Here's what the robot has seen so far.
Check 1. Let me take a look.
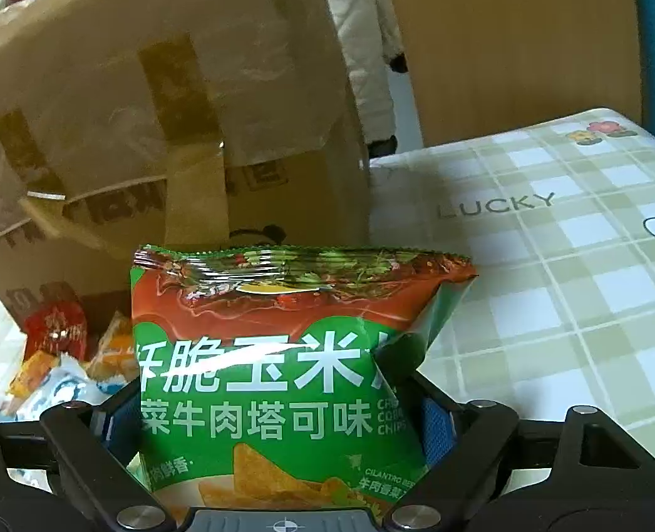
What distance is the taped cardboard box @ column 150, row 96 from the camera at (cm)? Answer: About 20.5 cm.
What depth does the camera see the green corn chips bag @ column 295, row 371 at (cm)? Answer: The depth is 10.4 cm.
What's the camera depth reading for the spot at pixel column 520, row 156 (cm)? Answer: The camera is 38.3 cm from the spot at pixel column 520, row 156.
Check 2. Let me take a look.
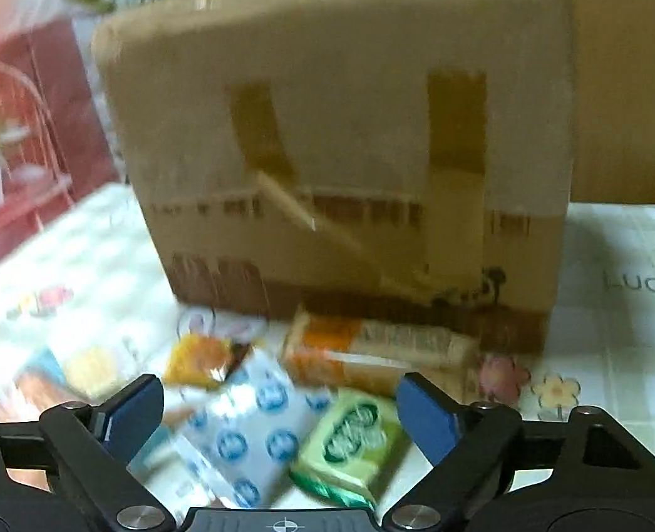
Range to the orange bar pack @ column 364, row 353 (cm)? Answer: 26.5 cm.
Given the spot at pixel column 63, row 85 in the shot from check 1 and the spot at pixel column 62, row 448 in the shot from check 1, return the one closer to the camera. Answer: Should be the spot at pixel column 62, row 448 in the shot from check 1.
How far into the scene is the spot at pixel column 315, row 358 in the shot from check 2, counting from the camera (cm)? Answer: 27.2 cm.
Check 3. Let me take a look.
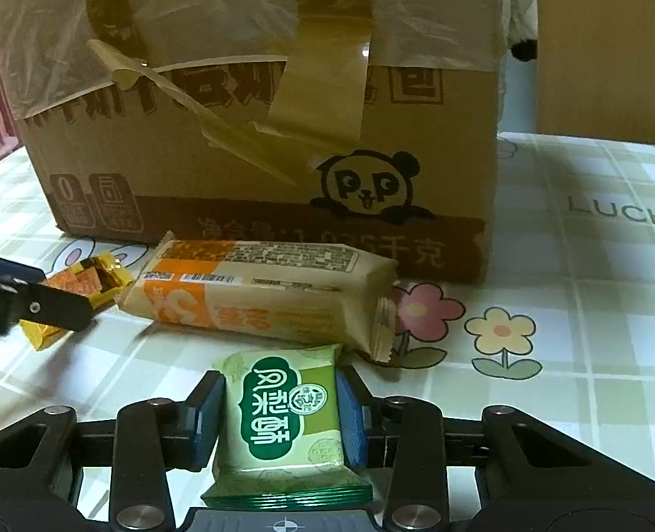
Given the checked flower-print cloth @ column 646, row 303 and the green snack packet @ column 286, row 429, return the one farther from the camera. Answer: The checked flower-print cloth lies farther out.
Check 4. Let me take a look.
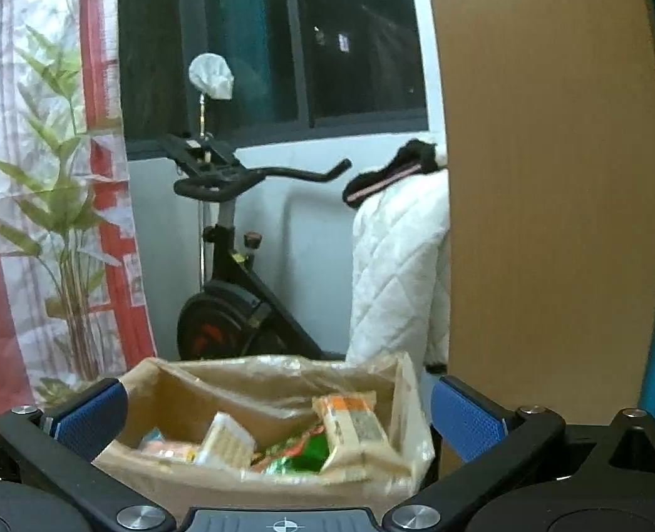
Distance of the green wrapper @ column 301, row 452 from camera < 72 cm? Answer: yes
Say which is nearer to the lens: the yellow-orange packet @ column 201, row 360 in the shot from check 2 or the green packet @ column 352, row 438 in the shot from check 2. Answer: The green packet is closest.
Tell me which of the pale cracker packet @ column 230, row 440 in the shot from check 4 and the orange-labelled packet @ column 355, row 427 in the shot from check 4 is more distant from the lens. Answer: The pale cracker packet is further away.
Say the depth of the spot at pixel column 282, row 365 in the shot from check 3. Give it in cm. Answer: It's about 13.2 cm away.
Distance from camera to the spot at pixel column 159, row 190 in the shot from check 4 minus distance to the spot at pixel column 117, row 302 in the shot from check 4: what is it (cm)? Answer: Around 47.6 cm deeper.
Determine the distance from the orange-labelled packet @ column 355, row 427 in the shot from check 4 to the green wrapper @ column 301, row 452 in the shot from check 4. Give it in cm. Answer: Approximately 8.2 cm.
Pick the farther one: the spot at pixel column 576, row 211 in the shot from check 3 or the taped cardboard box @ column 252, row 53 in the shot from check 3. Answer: The spot at pixel column 576, row 211 in the shot from check 3 lies farther out.
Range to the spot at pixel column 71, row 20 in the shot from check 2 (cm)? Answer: Around 82.7 cm.
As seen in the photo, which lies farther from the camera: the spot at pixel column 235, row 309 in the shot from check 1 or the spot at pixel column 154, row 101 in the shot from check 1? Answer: The spot at pixel column 154, row 101 in the shot from check 1, I'd say.
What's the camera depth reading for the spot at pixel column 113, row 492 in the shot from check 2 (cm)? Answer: 5.9 cm or so.
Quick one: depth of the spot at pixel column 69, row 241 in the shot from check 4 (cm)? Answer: 105.3 cm or so.
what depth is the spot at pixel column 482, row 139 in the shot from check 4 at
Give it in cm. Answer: 60.8 cm or so.
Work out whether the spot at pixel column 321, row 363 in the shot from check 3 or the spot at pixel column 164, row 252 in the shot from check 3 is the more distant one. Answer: Looks like the spot at pixel column 164, row 252 in the shot from check 3.
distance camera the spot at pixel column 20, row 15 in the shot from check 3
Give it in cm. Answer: About 19.9 cm from the camera.
